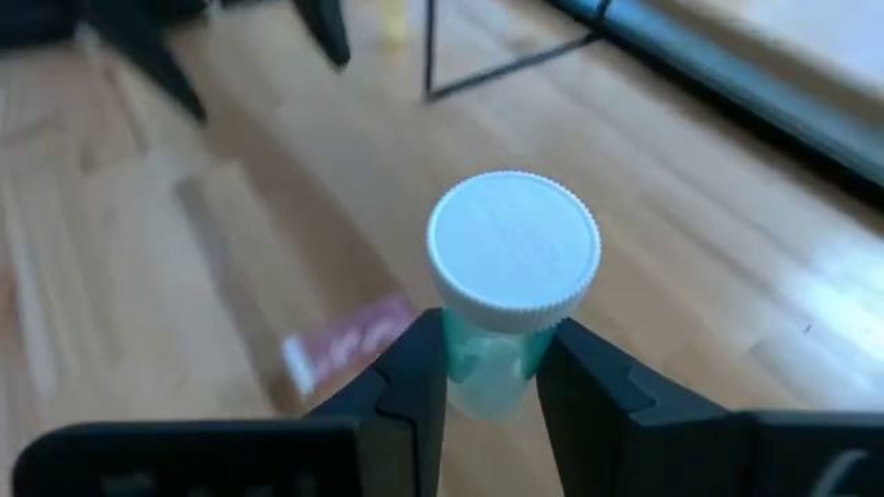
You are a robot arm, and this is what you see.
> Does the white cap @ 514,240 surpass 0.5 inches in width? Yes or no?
Yes
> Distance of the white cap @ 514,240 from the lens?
67 millimetres
